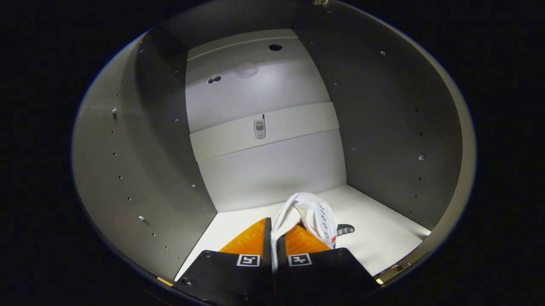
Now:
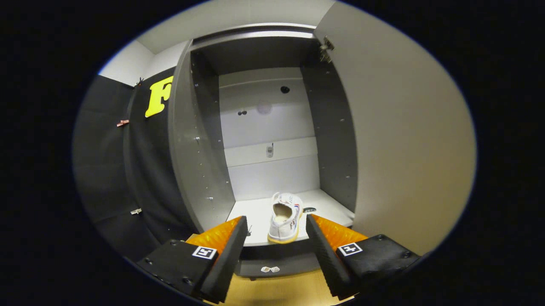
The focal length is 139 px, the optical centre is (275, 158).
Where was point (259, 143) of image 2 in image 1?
[241, 118]
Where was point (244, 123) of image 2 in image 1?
[218, 92]
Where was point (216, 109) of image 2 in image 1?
[180, 83]
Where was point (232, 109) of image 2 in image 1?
[201, 78]
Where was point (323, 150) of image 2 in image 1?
[350, 117]
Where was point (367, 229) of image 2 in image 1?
out of view
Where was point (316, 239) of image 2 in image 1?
on the gripper
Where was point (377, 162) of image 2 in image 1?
out of view
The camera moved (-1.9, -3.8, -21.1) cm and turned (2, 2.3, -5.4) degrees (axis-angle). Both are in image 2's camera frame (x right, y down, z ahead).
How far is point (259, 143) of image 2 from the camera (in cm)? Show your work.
Same point in image 1: (241, 118)
Lens distortion: too large to triangulate
Depth by eye ~ 50.8 cm
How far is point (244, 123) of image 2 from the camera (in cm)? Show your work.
Same point in image 1: (218, 92)
Lens distortion: too large to triangulate
Depth by eye ~ 49.8 cm
